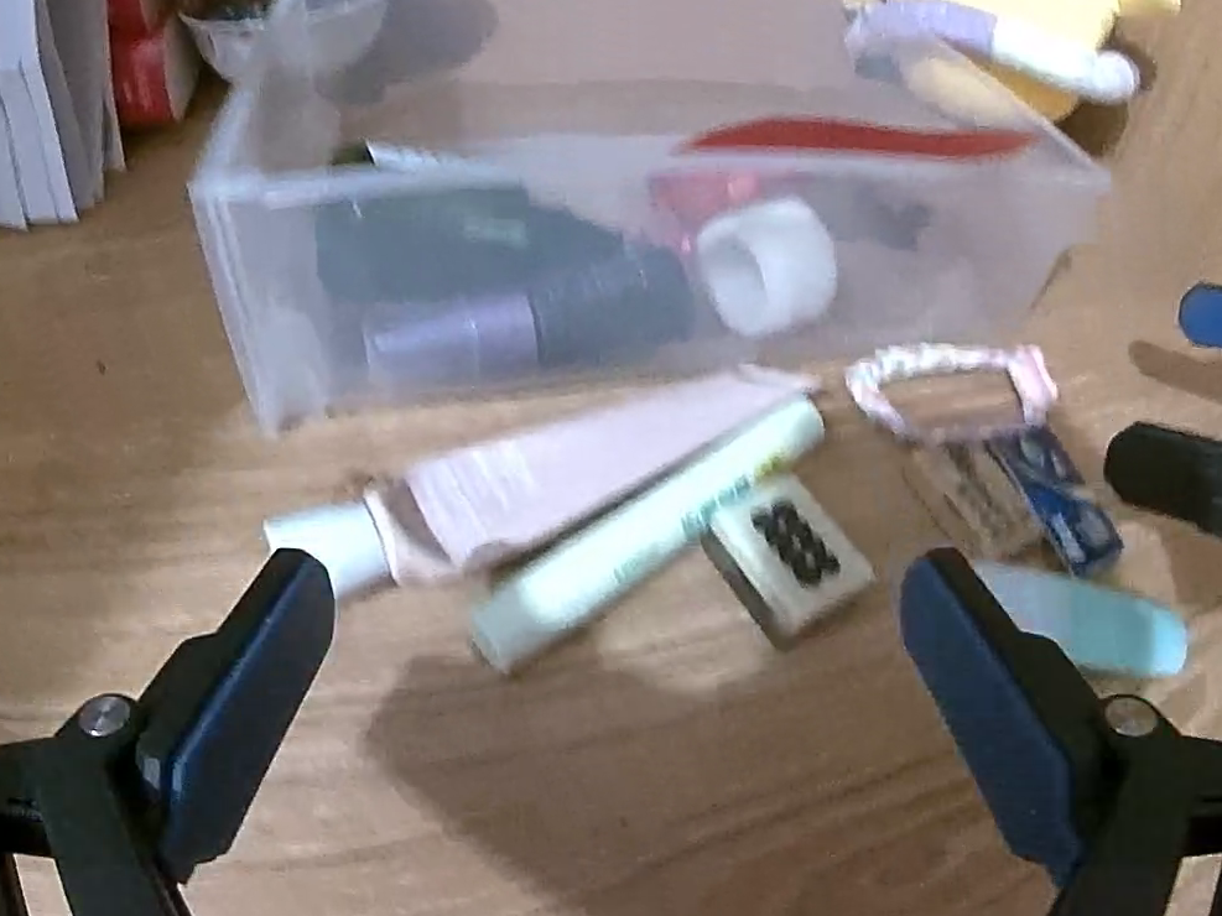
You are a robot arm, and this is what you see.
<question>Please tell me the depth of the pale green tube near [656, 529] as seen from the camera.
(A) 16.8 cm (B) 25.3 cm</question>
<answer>A</answer>
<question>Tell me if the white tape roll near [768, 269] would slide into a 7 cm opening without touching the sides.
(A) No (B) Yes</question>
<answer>B</answer>
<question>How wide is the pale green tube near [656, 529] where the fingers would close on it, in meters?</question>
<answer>0.018 m</answer>
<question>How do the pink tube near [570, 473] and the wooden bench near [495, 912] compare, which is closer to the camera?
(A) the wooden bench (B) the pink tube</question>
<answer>A</answer>
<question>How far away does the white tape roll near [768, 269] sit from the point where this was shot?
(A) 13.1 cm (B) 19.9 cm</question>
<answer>B</answer>
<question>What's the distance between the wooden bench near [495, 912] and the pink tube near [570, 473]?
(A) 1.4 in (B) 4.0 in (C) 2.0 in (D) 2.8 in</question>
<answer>B</answer>
